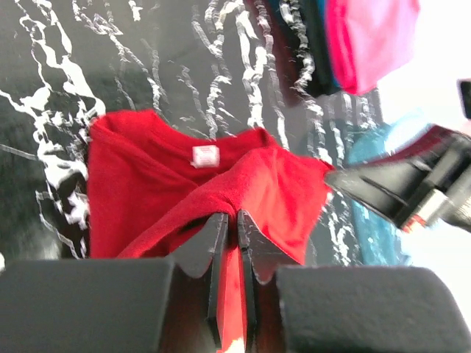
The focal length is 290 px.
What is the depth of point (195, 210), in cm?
14.9
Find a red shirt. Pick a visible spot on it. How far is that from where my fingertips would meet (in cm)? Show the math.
Where the fingertips would meet: pixel (232, 216), depth ≈ 14.9 cm
Red shirt: pixel (148, 191), depth ≈ 24.0 cm
Forward = object depth - fingertip depth = 24.0 - 14.9 = 9.1 cm
Right of the fingertips ≈ -7.2 cm
Down from the fingertips ≈ -0.9 cm
Straight-line distance = sqrt(forward^2 + right^2 + down^2) = sqrt(9.1^2 + (-7.2)^2 + (-0.9)^2) = 11.6 cm
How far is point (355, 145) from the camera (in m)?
0.53
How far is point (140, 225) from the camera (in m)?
0.23
